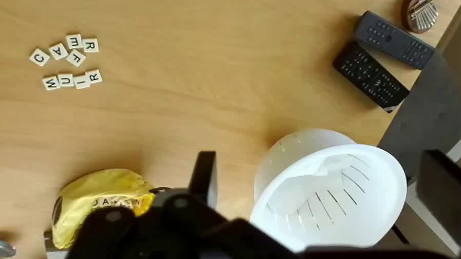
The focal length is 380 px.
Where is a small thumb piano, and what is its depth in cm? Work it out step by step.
Location: (420, 13)
Edge pixels: (402, 12), (438, 12)
Apparent span = 438 - 402 = 36 px
Actual span ≈ 5.8 cm
Distance from the camera = focal length * actual span / apparent span = 380 * 5.8 / 36 = 61.2 cm
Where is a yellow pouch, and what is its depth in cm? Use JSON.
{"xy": [95, 182], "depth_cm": 60.9}
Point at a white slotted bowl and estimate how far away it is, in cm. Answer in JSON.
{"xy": [358, 218], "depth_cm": 67.3}
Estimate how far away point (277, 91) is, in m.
0.641
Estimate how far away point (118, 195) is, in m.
0.591
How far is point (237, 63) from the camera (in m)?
0.600
